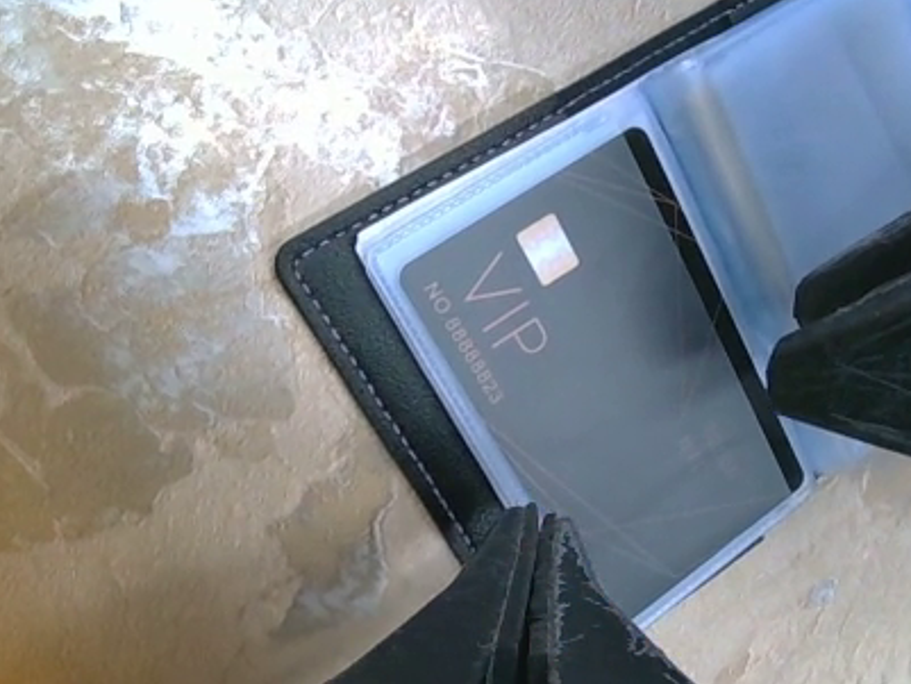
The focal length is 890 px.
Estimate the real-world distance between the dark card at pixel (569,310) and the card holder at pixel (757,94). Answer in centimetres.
Roughly 5.8 cm in a straight line.
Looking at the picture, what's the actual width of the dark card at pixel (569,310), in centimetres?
roughly 5.3 cm
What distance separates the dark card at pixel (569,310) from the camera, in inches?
6.5 in.
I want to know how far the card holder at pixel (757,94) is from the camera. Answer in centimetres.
About 17.5 cm.
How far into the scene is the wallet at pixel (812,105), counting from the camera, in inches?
About 7.1 in.
